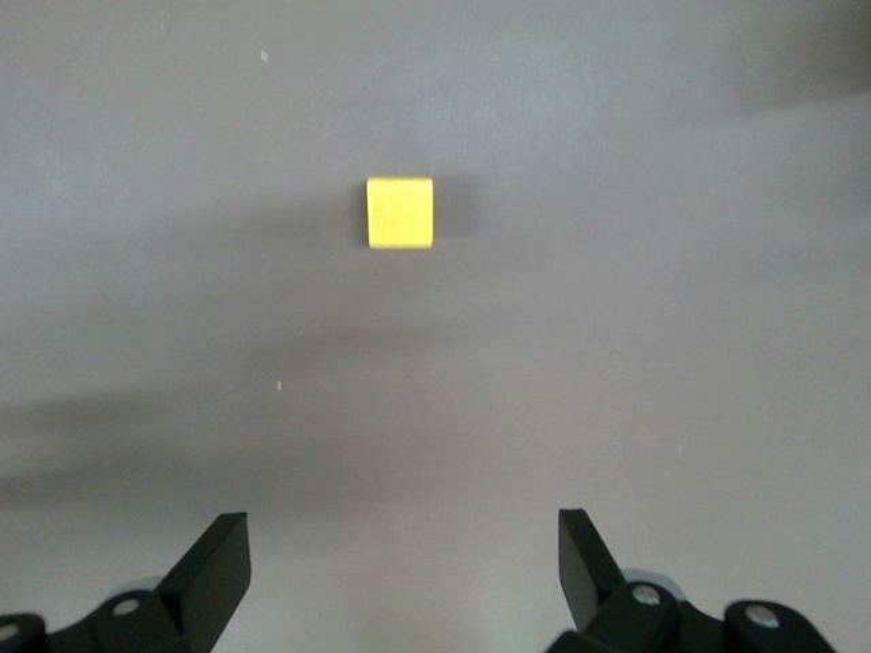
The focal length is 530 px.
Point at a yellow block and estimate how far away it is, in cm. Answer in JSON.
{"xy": [400, 200], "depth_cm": 39.6}
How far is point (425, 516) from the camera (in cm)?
53.6
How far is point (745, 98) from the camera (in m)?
0.42
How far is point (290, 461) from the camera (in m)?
0.51
